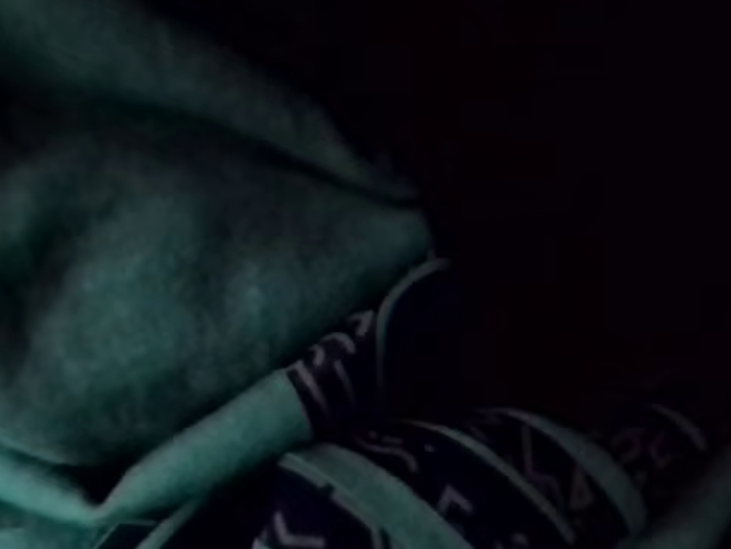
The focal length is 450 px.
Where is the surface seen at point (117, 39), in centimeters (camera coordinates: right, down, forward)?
(-2.8, -2.6, 5.5)

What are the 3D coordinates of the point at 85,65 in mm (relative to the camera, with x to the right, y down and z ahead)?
(-34, -25, 58)

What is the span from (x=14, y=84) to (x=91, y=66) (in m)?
0.014

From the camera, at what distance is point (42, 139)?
67 mm

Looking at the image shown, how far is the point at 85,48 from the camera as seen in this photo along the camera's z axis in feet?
0.187

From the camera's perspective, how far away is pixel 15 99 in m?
0.066

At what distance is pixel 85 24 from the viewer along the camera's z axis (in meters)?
0.055

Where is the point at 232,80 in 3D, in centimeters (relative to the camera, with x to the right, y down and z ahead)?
(-1.6, -2.3, 5.8)

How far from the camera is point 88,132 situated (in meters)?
0.065

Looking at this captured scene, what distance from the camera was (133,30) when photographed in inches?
2.15

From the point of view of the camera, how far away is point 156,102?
0.197 feet

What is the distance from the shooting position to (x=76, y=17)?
5.5 cm

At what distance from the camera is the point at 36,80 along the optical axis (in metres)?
0.062
